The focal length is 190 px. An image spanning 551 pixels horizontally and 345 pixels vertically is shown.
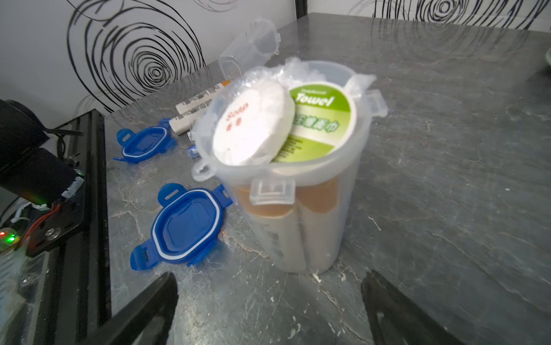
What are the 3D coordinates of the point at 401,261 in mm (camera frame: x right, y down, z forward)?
(110, 70, 161)

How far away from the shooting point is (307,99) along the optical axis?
0.085 meters

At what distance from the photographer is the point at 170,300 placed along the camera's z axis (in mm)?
89

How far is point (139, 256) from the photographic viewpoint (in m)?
0.210

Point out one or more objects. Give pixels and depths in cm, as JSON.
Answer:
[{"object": "lidless container", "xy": [295, 167], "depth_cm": 6.7}]

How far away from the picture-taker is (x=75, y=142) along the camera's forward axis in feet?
1.361

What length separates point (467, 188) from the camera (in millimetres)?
185

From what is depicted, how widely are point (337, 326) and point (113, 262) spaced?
0.241 m

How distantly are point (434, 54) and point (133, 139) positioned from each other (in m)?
0.568

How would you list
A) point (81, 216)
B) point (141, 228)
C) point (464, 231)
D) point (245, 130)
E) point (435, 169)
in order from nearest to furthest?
point (245, 130) < point (464, 231) < point (435, 169) < point (141, 228) < point (81, 216)

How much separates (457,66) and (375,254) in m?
0.334

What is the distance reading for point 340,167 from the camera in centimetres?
6.8

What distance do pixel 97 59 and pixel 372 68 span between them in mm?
636

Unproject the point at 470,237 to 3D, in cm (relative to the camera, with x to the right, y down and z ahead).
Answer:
(16.8, 5.1, 16.0)

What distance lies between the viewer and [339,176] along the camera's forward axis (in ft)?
0.241

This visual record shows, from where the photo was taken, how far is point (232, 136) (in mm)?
79

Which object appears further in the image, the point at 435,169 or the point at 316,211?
the point at 435,169

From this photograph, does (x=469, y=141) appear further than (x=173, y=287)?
Yes
